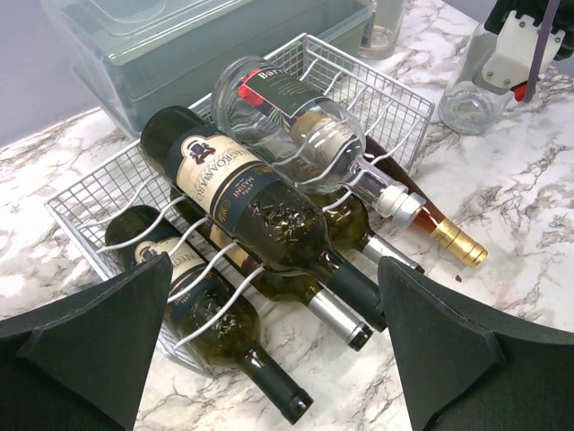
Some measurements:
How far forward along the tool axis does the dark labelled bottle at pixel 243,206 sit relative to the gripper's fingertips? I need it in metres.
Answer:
0.118
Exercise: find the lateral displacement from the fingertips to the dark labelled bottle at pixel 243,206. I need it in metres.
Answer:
0.032 to the left
